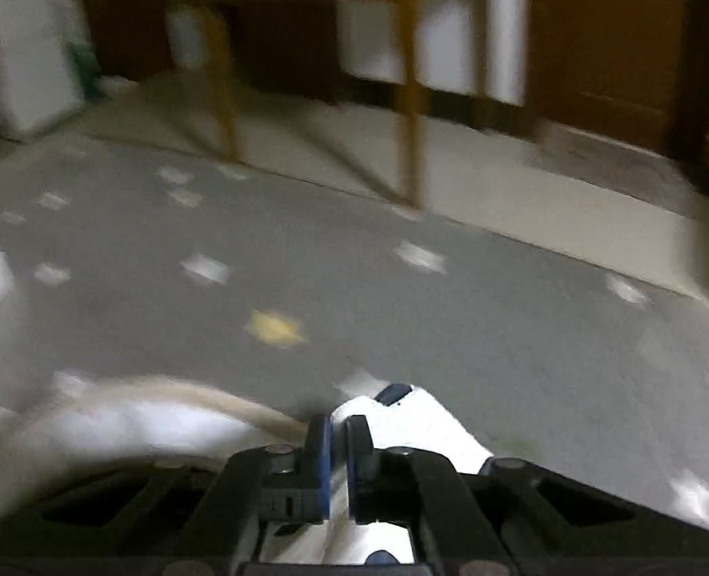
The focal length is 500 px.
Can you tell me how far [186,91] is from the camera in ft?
9.09

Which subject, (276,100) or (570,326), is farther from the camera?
(276,100)

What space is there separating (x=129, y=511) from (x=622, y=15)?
2.12 m

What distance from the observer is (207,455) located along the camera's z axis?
221 millimetres

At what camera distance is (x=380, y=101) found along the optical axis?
2.23 meters

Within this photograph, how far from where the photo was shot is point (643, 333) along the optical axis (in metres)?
0.25

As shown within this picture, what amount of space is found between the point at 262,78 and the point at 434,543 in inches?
108.64

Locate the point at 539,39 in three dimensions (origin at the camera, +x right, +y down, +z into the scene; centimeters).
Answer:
(70.8, -94.7, 165.4)

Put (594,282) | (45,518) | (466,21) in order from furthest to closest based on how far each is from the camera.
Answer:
(466,21), (594,282), (45,518)

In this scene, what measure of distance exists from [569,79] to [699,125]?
1.907 ft

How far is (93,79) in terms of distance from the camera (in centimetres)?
297.6

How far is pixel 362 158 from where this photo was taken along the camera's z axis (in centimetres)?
188.9

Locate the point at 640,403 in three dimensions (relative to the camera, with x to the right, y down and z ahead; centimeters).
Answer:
(14.6, 5.7, 22.0)

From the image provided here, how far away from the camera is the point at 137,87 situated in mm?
3030

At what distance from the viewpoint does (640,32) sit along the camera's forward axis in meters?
1.53

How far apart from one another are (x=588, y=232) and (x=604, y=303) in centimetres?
131.6

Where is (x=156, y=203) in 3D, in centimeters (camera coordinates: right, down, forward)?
(-16.6, -7.2, 39.8)

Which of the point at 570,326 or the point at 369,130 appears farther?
the point at 369,130

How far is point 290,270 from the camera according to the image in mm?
317

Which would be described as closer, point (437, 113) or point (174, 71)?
point (437, 113)

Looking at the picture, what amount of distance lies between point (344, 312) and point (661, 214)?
63.97 inches

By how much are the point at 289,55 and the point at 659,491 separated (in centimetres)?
251.2

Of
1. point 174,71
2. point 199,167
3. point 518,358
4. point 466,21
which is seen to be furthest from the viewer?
point 174,71
